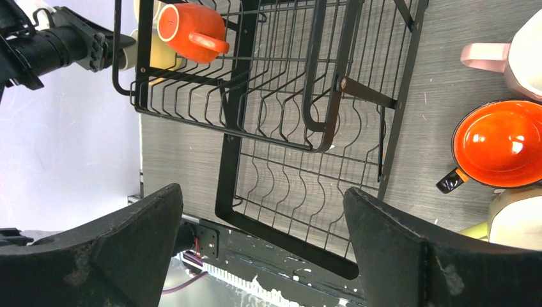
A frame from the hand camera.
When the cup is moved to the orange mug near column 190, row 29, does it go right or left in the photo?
Left.
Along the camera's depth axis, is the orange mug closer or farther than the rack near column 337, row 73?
Farther.
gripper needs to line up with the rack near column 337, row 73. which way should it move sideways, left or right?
Right.
